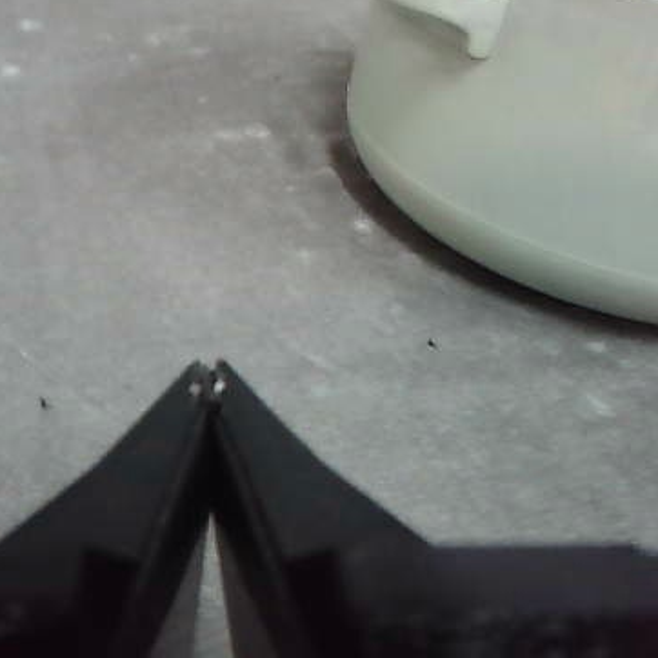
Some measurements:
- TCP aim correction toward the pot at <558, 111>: 121 millimetres to the right, 8 millimetres up
